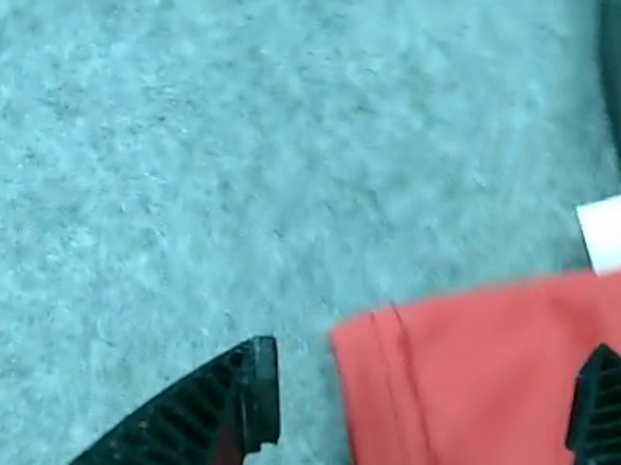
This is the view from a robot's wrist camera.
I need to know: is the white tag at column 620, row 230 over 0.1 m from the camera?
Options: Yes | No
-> Yes
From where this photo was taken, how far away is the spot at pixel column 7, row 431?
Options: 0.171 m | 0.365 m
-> 0.171 m
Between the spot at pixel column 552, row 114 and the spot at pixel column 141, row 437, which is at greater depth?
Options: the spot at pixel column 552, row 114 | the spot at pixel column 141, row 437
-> the spot at pixel column 552, row 114
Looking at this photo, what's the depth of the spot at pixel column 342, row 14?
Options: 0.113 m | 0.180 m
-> 0.180 m
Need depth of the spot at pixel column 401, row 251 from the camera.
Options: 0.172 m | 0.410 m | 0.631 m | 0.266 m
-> 0.172 m
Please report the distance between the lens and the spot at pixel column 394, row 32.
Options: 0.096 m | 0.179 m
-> 0.179 m
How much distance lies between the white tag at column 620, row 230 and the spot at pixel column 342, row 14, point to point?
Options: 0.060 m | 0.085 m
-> 0.085 m
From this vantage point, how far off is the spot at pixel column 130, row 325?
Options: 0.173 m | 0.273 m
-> 0.173 m
